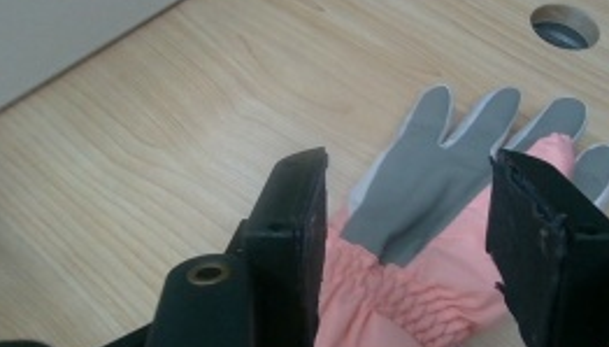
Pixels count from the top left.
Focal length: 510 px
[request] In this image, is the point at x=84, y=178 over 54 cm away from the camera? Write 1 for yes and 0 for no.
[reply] 0
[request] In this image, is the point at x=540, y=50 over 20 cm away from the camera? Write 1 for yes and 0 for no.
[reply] 1
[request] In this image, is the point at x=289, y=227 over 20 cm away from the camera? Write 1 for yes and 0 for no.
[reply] 0
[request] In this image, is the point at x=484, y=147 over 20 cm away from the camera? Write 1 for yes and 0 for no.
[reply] 1
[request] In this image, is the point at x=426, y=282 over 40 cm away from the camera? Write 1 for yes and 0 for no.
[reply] 0
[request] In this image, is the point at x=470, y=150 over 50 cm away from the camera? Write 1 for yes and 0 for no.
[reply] 0
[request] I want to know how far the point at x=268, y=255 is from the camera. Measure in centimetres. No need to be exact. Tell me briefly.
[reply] Somewhere near 7 cm.
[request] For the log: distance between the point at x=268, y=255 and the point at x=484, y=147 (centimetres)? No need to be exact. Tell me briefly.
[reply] Around 21 cm, point to point.
